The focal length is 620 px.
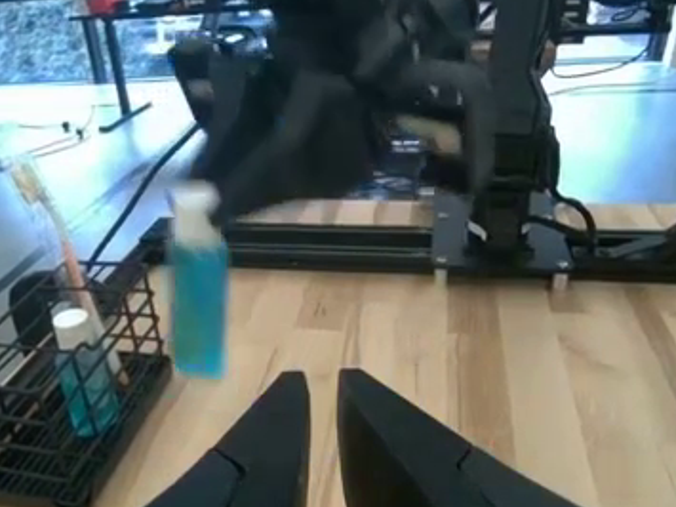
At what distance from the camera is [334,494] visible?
1.219 ft

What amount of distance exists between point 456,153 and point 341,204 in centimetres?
47.6

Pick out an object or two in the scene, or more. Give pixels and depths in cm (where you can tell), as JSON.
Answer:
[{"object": "black wire-mesh toothbrushing station", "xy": [50, 412]}, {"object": "blue bottle", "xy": [198, 294], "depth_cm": 27.5}]

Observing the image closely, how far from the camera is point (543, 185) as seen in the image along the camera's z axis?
578mm

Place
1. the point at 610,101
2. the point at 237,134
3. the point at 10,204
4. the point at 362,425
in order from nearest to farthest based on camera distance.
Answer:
the point at 362,425
the point at 237,134
the point at 10,204
the point at 610,101

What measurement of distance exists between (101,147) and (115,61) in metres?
0.86

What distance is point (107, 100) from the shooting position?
4689 mm

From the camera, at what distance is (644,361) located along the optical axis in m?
0.48

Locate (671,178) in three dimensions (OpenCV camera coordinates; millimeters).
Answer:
(1436, -323, 2859)

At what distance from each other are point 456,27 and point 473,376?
255 millimetres

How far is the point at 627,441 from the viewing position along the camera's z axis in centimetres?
40.8

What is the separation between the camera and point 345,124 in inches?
11.25

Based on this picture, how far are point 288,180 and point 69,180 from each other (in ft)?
11.71

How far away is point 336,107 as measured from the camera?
0.918 feet

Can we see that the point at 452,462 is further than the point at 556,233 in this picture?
No

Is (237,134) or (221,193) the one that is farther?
(237,134)

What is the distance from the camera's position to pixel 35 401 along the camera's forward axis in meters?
0.42

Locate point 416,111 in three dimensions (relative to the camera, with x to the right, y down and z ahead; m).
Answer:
(0.034, -0.063, 0.285)
